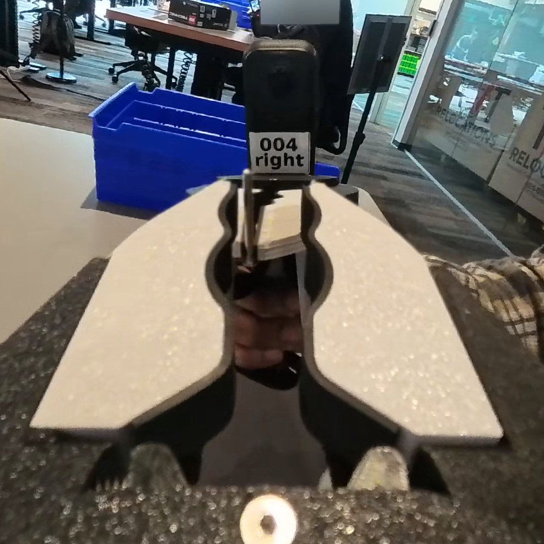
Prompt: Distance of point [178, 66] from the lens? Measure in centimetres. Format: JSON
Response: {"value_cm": 434.6}

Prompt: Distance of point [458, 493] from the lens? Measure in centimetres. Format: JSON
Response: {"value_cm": 6.0}

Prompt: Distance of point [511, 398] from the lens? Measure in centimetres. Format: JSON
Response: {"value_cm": 7.1}

